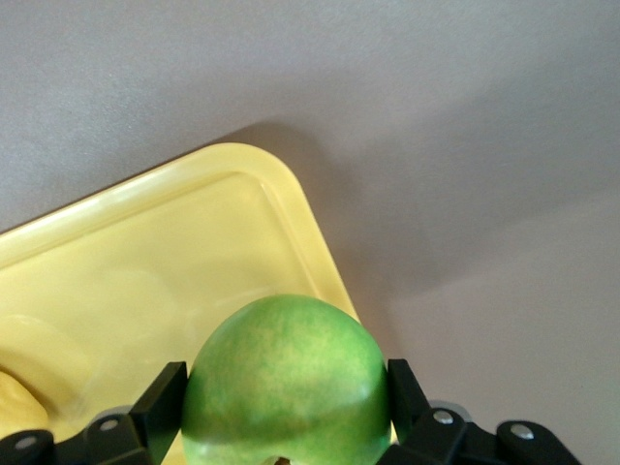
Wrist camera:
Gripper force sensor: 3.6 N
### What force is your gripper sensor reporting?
My gripper force sensor is reporting 3.6 N.

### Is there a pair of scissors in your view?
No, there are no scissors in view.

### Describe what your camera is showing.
My black gripper fingers are on either side of a green apple by the edge of a yellow tray, which rests on a grey surface and has a rounded yellow object partly visible at the left.

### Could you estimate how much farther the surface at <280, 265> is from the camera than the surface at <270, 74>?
2.1 inches

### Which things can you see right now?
I can see a green apple, a yellow tray, part of a rounded yellow object, my black gripper fingers and a plain grey surface.

